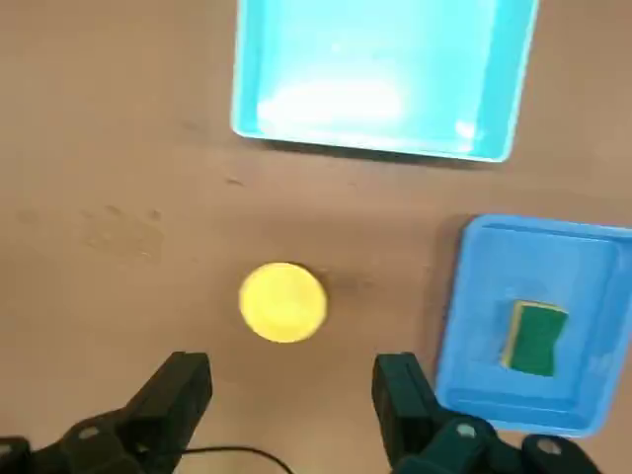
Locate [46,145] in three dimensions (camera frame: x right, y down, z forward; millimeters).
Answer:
(-395, -139, 550)

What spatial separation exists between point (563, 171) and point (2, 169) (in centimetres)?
81.0

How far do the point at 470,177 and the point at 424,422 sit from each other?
496 millimetres

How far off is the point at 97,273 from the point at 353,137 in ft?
1.446

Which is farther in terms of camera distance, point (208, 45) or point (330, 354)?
point (330, 354)

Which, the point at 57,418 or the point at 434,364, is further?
the point at 57,418

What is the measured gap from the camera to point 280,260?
57.4 centimetres

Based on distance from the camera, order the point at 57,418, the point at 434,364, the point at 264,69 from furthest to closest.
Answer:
the point at 57,418, the point at 434,364, the point at 264,69

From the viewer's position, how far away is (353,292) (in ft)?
1.904

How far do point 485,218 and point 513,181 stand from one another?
7.1 centimetres

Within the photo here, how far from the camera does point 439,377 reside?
1.933 feet

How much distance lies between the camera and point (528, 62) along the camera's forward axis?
50.2 cm

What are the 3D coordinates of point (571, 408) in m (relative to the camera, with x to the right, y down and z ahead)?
(0.403, 0.267, 0.604)

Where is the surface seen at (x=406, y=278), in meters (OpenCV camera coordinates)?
(0.131, 0.057, 0.572)

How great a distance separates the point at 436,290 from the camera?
0.575 m

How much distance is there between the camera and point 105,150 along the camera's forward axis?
1.798 ft

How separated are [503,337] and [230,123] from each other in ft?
1.693

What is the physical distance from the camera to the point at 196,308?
595mm

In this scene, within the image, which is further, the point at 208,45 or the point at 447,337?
the point at 447,337

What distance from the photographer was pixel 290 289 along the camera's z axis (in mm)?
541

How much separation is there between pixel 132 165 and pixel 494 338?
0.601 meters

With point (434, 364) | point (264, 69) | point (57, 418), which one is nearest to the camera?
point (264, 69)

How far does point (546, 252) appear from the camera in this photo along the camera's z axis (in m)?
0.553
